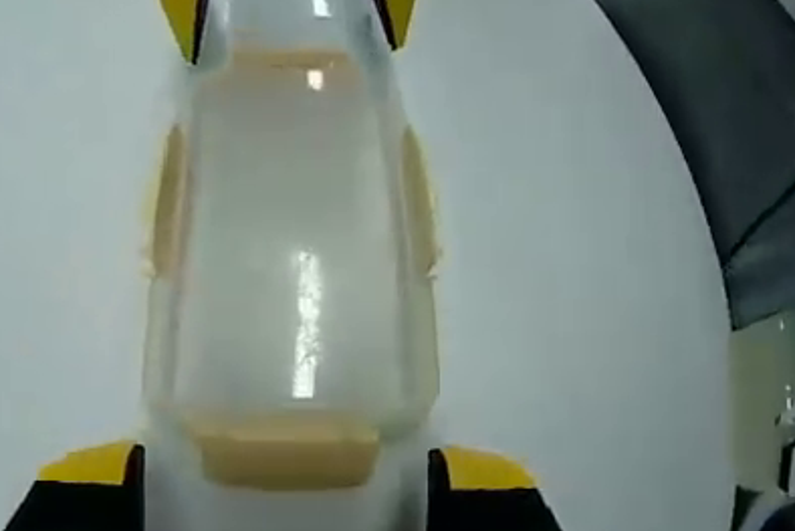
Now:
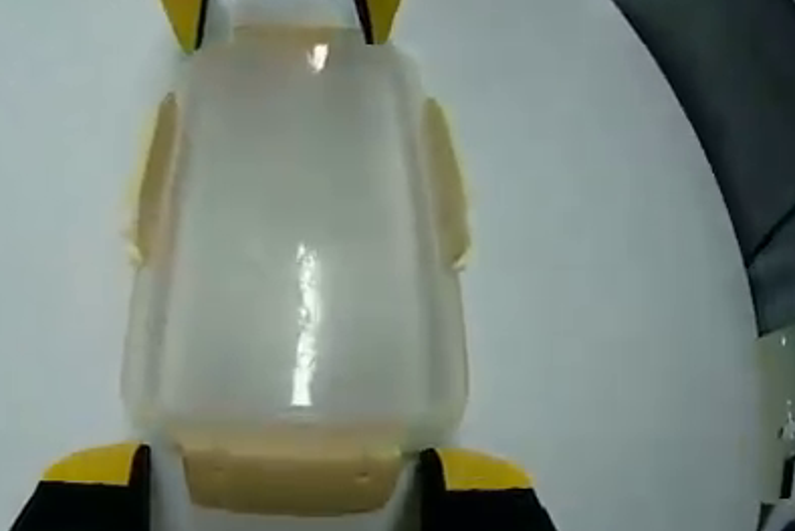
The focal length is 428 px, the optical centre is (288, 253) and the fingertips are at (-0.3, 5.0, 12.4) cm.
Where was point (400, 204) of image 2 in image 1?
[379, 221]
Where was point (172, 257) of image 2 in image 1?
[183, 268]
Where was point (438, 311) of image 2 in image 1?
[413, 316]
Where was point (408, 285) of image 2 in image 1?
[390, 290]
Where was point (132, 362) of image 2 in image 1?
[150, 361]
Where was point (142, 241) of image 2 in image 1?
[156, 255]
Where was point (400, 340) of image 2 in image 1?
[382, 340]
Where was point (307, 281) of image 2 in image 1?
[303, 287]
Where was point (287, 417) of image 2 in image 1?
[285, 407]
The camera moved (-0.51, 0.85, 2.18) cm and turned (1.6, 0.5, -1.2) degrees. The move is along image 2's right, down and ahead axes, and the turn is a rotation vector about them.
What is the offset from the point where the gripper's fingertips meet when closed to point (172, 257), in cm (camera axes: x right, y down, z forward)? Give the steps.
In image 1: (183, 268)
Lens distortion: small
Corrected for the turn = (183, 268) rotated by (-1.6, -0.5, 1.2) degrees = (178, 278)
Disparity in y = 278 − 257 = 21 px
Pixels from centre = 278 − 253 = 25 px
Depth = (focal length × move down − pixels from centre × move ahead) ÷ disparity = (428 × 0.85 − 25 × 2.18) ÷ 21 = (363.8 − 54.5) ÷ 21 = 309.3 ÷ 21 = 14.7 cm
Right of the camera = (x − centre x) × depth ÷ focal length = (172 − 288) × 14.7 ÷ 428 = -4.0 cm
Down from the camera = (y − centre y) × depth ÷ focal length = (257 − 253) × 14.7 ÷ 428 = 0.1 cm
From the fingertips = (right, down, depth) − fingertips = (-4.0, 0.1, 14.7) − (-0.3, 5.0, 12.4) = (-3.7, -4.9, 2.3) cm
Would closing now pinch that exact spot? no
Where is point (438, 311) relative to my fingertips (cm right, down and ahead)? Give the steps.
In image 1: (413, 316)
Lens distortion: too large to triangulate
Depth by eye ≈ 14.3 cm
Right of the camera ≈ 5.3 cm
Down from the camera ≈ 2.1 cm
From the fingertips = (right, down, depth) − fingertips = (5.3, 2.1, 14.3) − (-0.3, 5.0, 12.4) = (5.6, -2.9, 1.9) cm
Would closing now pinch that exact spot? no
